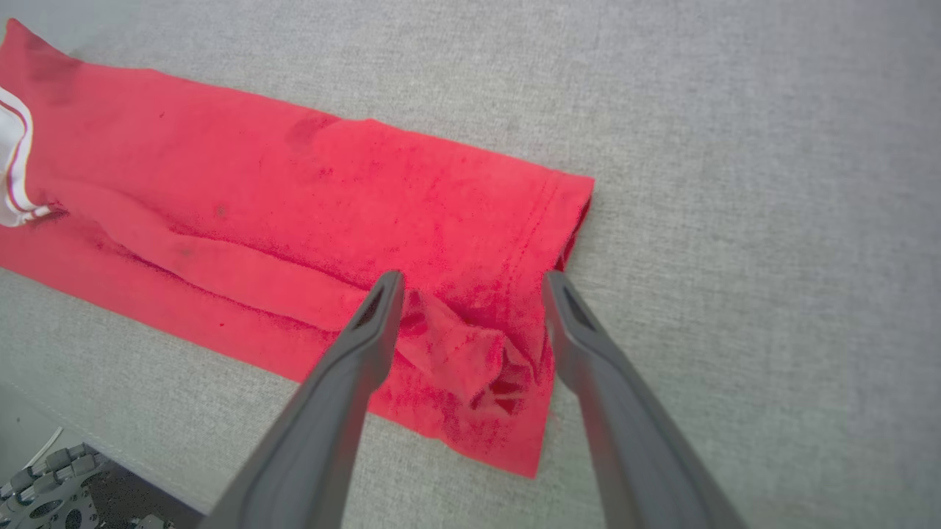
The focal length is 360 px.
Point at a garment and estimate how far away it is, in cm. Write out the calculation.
Pixel: (217, 208)
Endpoints: (240, 359), (309, 109)
Size in pixels = sqrt((309 - 240)^2 + (359 - 109)^2) = 259 px
Physical size ≈ 12.6 cm
Distance from the camera = focal length * physical size / size in pixels = 360 * 12.6 / 259 = 17.5 cm
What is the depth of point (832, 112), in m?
0.145
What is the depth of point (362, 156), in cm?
16.7
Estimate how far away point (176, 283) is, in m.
0.174
